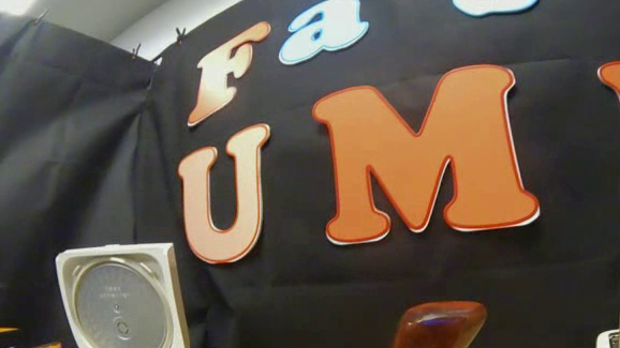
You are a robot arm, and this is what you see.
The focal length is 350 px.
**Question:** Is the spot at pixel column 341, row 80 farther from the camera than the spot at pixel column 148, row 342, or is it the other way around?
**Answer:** the spot at pixel column 341, row 80

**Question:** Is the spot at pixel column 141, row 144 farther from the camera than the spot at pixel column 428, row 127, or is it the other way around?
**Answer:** the spot at pixel column 141, row 144

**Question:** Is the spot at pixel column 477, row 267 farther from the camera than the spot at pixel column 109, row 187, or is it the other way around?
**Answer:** the spot at pixel column 109, row 187

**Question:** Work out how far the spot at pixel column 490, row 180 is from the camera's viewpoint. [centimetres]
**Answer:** 48.9 centimeters

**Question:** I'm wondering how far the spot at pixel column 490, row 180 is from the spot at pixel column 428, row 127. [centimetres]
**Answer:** 14.6 centimeters

